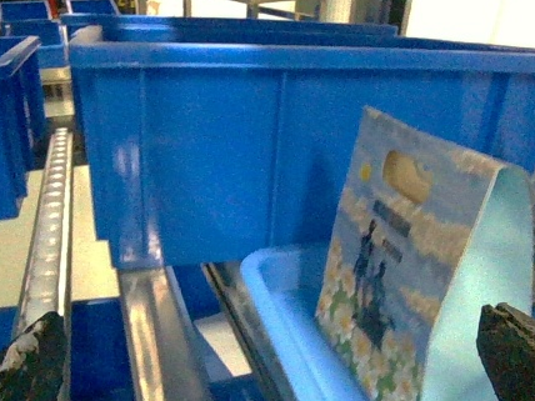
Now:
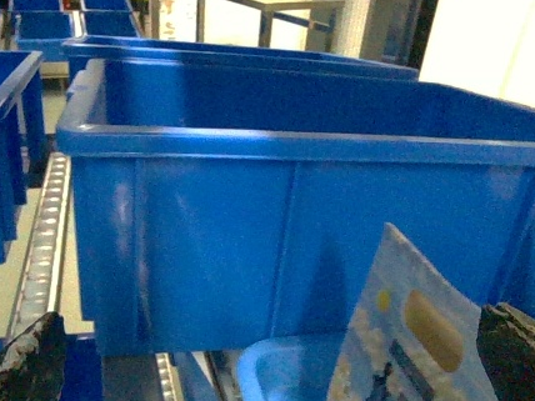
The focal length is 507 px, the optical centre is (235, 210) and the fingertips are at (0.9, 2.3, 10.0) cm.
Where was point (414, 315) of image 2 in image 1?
[391, 171]
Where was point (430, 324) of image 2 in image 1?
[404, 172]
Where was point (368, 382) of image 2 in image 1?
[356, 247]
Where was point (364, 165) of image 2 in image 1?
[343, 74]
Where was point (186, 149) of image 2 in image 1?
[184, 59]
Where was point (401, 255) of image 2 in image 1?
[377, 127]
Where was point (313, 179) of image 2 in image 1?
[299, 89]
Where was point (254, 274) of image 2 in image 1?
[251, 184]
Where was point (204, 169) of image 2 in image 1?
[200, 81]
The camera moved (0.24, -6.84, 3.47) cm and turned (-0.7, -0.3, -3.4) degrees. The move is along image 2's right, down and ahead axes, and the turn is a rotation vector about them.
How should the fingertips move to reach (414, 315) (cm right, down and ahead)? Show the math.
In image 1: (391, 171)
Lens distortion: small
Without the rotation = (391, 171) rotated by (0.7, 0.3, 3.4) degrees = (396, 174)
Disparity in y = 174 - 315 = -141 px
Pixels from centre = 174 - 210 = -36 px
Depth = (focal length × move down - pixels from centre × move ahead) / disparity = (507 × (-6.84) - (-36) × 3.47) / (-141) = (-3467.88 - (-124.92)) / (-141) = -3342.96 / (-141) = 23.7 cm
Right of the camera = (x - centre x) × depth / focal length = (414 - 235) × 23.7 / 507 = 8.4 cm
Down from the camera = (y - centre y) × depth / focal length = (315 - 210) × 23.7 / 507 = 4.9 cm
From the fingertips = (right, down, depth) - fingertips = (8.4, 4.9, 23.7) - (0.9, 2.3, 10.0) = (7.5, 2.6, 13.7) cm
Between the fingers? no
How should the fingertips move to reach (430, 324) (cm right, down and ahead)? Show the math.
In image 1: (404, 172)
Lens distortion: small
Without the rotation = (404, 172) rotated by (0.7, 0.3, 3.4) degrees = (409, 176)
Disparity in y = 176 - 324 = -148 px
Pixels from centre = 176 - 210 = -34 px
Depth = (focal length × move down - pixels from centre × move ahead) / disparity = (507 × (-6.84) - (-34) × 3.47) / (-148) = (-3467.88 - (-117.98)) / (-148) = -3349.9 / (-148) = 22.6 cm
Right of the camera = (x - centre x) × depth / focal length = (430 - 235) × 22.6 / 507 = 8.7 cm
Down from the camera = (y - centre y) × depth / focal length = (324 - 210) × 22.6 / 507 = 5.1 cm
From the fingertips = (right, down, depth) - fingertips = (8.7, 5.1, 22.6) - (0.9, 2.3, 10.0) = (7.8, 2.8, 12.6) cm
Between the fingers? no
